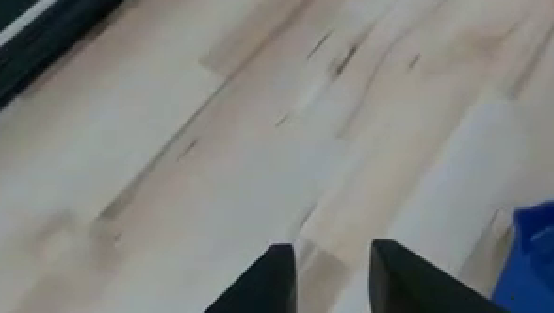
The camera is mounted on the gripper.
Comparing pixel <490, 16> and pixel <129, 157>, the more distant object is pixel <490, 16>.
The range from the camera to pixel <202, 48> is 39.3 cm.
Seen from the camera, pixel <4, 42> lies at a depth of 37.0 cm.
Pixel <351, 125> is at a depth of 36.7 cm.
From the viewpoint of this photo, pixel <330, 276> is 32.1 cm away.
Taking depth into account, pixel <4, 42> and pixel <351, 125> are 21.6 cm apart.
